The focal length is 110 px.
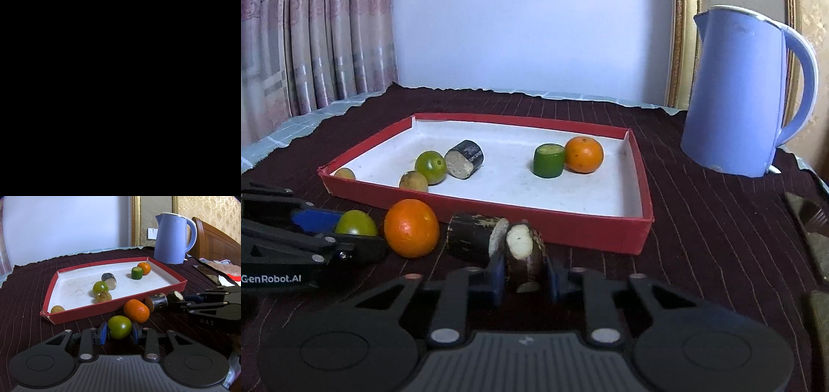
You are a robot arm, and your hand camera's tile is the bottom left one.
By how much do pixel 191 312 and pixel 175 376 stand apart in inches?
4.77

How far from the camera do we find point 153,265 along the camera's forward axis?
0.36m

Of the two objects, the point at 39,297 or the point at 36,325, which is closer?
the point at 36,325

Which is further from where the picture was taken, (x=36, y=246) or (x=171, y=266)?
(x=36, y=246)

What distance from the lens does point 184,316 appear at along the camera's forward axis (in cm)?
19.5

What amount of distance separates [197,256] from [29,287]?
1224 millimetres

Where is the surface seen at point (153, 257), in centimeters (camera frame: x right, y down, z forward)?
(16.4, -19.2, 51.4)

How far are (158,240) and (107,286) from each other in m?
0.36

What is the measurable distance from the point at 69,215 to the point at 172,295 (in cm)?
92.2

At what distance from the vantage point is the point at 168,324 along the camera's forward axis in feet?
0.60

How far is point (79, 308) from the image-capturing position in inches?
6.68

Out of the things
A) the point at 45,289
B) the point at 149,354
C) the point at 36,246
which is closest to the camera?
the point at 149,354

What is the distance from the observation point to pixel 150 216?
686 mm

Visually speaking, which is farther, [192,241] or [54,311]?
[192,241]

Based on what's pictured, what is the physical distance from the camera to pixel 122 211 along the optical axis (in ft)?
2.35

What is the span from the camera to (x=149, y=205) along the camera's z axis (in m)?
0.63

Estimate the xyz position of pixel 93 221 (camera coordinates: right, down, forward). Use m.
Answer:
(-0.207, -0.584, 0.730)

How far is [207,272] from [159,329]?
1.392ft

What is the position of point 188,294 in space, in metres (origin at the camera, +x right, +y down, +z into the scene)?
(0.179, -0.005, 0.256)

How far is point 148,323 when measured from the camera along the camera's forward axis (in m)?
0.18

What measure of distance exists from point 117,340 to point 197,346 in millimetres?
119

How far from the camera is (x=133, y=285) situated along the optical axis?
284 mm

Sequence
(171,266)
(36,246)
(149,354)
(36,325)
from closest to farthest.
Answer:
(149,354) → (36,325) → (171,266) → (36,246)
